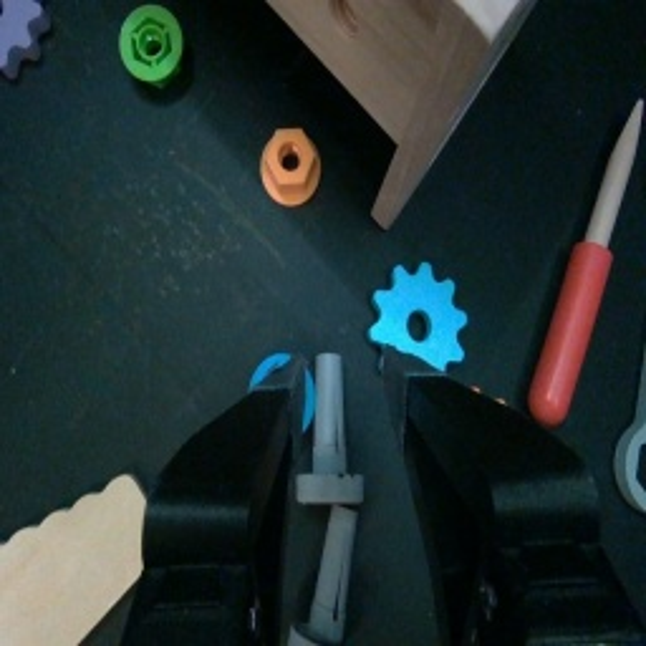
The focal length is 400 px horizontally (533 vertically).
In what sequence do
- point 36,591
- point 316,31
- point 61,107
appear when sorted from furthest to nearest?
point 61,107 → point 36,591 → point 316,31

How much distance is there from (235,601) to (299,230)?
177mm

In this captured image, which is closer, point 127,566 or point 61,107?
point 127,566

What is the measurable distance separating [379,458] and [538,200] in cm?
14.9

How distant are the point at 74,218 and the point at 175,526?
20.2 cm

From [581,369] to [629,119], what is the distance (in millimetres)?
114

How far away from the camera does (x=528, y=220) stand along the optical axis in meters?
0.234

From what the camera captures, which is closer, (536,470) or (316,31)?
(536,470)

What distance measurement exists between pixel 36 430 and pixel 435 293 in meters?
0.223

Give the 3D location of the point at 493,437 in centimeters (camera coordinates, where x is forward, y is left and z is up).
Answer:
(8.4, -3.6, -1.8)

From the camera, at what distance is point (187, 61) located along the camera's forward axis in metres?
0.233

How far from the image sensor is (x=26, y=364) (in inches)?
8.38

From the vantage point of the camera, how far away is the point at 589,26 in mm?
249

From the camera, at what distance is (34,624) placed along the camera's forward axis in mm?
197

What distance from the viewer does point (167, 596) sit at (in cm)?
6.8

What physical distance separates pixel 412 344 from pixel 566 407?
86 mm

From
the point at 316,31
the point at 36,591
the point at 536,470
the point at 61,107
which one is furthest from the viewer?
the point at 61,107

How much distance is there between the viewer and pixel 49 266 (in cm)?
21.8

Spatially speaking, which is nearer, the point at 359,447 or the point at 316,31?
the point at 316,31

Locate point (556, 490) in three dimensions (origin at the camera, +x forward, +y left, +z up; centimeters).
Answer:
(7.2, -4.3, -2.3)

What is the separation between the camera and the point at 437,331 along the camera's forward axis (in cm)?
21.9

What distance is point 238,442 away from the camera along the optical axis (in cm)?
8.9

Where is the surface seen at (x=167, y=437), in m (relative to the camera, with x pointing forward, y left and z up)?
(0.213, 0.083, -0.046)
